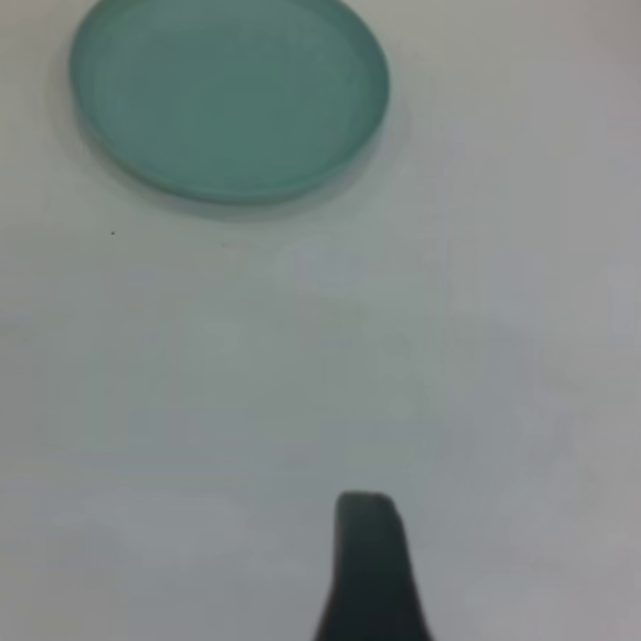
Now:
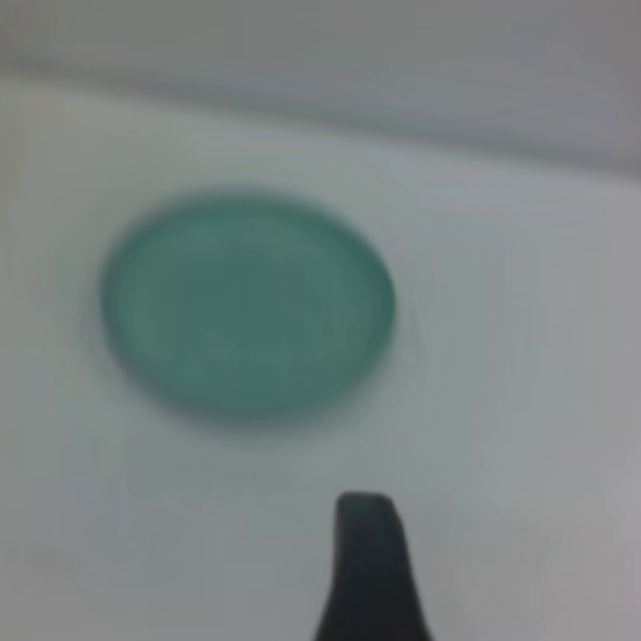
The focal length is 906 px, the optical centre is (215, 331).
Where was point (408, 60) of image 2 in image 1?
out of view
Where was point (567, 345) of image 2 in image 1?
[565, 137]
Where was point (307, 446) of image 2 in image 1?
[288, 237]
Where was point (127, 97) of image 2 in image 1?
out of view
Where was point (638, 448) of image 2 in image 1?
[629, 245]
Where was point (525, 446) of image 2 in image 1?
[513, 240]
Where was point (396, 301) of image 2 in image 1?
[389, 86]
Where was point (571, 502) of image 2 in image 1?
[556, 297]
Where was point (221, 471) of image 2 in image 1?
[198, 262]
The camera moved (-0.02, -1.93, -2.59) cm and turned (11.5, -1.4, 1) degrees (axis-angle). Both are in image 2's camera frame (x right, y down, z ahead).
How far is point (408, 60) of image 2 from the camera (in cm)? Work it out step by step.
Same point in image 1: out of view, so can't triangulate
Depth ≈ 71.7 cm
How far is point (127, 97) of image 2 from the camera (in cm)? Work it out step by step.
Same point in image 1: out of view, so can't triangulate
Depth ≈ 79.8 cm
